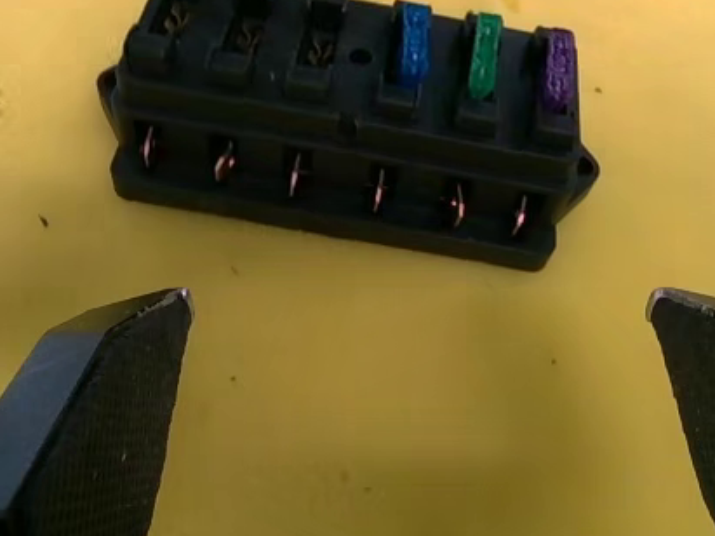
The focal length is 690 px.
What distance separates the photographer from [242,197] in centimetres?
13.8

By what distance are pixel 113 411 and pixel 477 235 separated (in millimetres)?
86

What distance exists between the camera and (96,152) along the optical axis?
0.494 ft

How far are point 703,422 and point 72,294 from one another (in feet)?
0.360

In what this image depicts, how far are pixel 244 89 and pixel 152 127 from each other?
0.020 meters

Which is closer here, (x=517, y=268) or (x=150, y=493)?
(x=150, y=493)

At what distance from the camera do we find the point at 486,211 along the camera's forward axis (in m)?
0.141

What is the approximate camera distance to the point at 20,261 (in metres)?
0.133

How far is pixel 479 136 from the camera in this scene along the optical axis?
0.129 meters

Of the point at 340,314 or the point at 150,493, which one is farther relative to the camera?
the point at 340,314

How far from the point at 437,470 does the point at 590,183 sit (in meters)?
0.071

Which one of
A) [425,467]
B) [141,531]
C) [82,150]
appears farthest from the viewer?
[82,150]

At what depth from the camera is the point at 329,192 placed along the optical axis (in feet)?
0.462

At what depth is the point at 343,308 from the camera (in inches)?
5.43

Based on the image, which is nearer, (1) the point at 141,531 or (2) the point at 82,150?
(1) the point at 141,531

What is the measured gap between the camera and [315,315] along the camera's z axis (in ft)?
0.448

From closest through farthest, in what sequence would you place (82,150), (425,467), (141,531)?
(141,531) → (425,467) → (82,150)

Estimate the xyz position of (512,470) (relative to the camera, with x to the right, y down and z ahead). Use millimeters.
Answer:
(26, 34, 116)

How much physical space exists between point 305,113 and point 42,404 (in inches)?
3.02

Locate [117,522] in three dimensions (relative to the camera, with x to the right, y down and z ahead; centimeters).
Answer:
(-2.6, 2.8, 7.5)

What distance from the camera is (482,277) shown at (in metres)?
0.145

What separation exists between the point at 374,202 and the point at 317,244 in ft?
0.052

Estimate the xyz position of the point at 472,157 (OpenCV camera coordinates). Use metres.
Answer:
(0.022, -0.021, 0.130)
